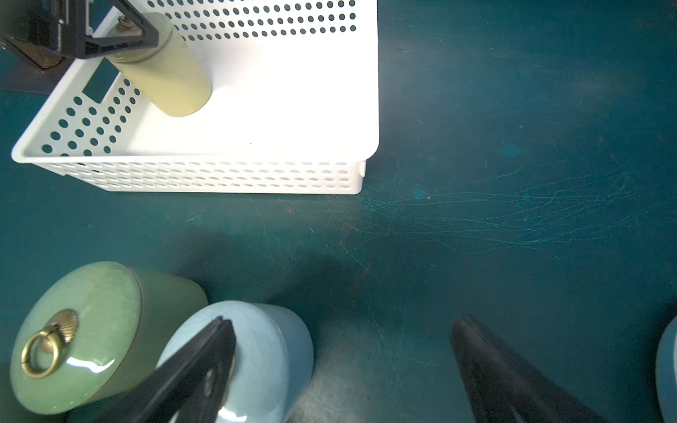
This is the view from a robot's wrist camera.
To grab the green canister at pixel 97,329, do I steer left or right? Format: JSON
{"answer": "left"}
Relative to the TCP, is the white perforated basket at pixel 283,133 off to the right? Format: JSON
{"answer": false}
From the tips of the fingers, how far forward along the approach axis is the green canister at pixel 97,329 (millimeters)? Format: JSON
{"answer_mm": 36}
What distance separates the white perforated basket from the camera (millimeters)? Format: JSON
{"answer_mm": 313}
